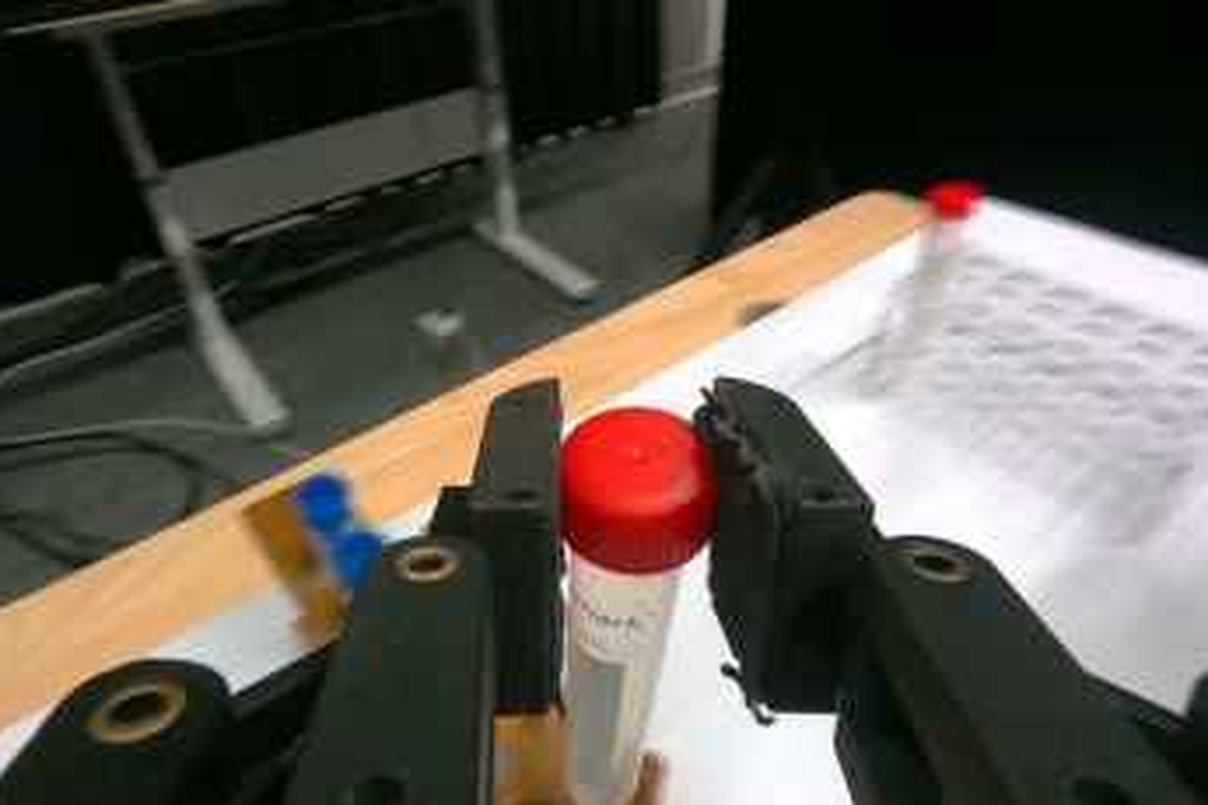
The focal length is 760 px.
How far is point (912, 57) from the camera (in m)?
1.24
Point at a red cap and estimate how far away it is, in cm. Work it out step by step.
Location: (639, 470)
Edge pixels: (639, 411), (639, 572)
Span in the image = 572 - 411 = 161 px
Actual span: about 2.0 cm
Depth = focal length * actual span / span in the image = 760 * 2.0 / 161 = 9.4 cm
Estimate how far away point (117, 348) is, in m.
1.67
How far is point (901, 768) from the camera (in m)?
0.07
